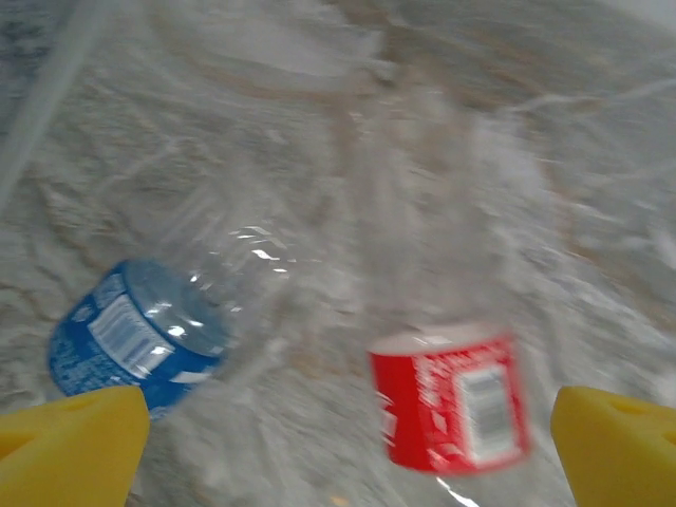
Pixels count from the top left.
[request] Side of the white label @ <120, 330> with respect to the end effector: left or right?
[reply] The side of the gripper that the white label @ <120, 330> is on is the left.
[request] Side of the red label @ <451, 404> with respect to the end effector: left or right?
[reply] The side of the gripper that the red label @ <451, 404> is on is the right.
[request] After going 91 millimetres forward, am I still short of the white label @ <120, 330>? Return a boolean.
[reply] false
